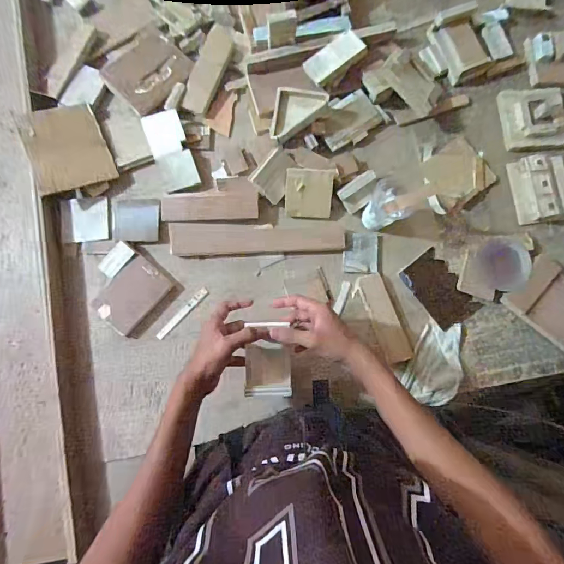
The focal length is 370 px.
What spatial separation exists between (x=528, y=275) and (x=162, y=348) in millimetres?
670

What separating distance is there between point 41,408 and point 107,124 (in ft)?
1.715

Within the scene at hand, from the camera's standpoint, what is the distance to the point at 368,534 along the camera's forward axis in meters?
0.260

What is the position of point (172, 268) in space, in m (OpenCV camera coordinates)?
(-0.198, -0.024, 0.668)

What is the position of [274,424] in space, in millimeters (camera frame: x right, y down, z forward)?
(-8, 162, 424)

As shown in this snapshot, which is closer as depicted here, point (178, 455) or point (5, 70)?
point (178, 455)

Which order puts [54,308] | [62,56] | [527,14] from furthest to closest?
[527,14], [62,56], [54,308]

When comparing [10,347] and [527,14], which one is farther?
[527,14]

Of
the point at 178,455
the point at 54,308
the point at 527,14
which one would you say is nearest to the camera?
the point at 178,455

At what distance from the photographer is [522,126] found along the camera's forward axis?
707 millimetres

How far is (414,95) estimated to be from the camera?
0.680 m

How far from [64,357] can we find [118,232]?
235 mm

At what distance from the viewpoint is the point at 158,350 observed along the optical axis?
2.157 feet

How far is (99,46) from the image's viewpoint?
2.358ft

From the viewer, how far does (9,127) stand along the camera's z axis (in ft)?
2.217

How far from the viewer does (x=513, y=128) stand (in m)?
0.718

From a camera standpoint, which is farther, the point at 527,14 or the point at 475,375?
the point at 527,14

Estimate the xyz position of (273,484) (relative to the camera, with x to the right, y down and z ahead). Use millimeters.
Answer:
(-7, 158, 289)

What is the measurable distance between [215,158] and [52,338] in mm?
425

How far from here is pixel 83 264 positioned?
665 millimetres

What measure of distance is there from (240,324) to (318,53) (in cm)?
50.3

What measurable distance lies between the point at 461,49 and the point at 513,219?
1.157ft

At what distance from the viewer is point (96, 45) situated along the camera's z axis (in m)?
0.718
